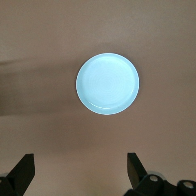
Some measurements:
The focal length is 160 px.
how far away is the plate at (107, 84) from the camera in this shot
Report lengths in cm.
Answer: 48.3 cm
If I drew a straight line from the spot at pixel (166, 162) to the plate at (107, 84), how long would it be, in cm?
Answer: 35.8 cm
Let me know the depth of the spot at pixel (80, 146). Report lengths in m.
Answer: 0.549 m
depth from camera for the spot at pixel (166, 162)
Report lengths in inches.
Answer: 22.5 in
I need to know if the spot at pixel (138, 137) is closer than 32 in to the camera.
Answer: yes
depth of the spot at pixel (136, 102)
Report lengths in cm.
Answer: 50.4 cm
